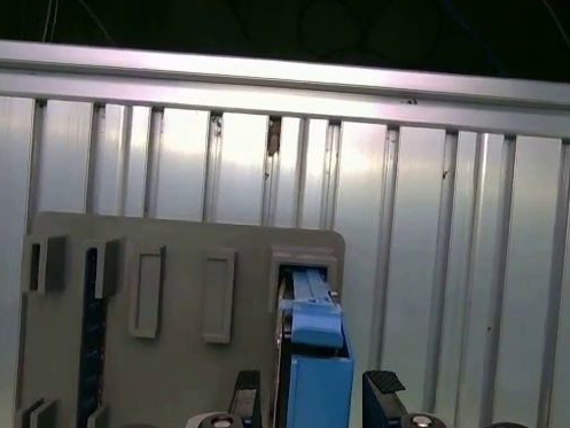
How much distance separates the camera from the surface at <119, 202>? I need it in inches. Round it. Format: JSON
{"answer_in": 12}

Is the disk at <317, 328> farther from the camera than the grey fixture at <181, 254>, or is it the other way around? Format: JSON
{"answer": "grey fixture"}

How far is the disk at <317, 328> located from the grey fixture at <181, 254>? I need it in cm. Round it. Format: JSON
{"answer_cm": 17}

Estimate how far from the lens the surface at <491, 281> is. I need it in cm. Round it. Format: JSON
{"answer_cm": 31}

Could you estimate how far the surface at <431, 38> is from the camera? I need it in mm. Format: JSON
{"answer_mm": 1132}

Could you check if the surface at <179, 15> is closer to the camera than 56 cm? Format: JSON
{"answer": false}

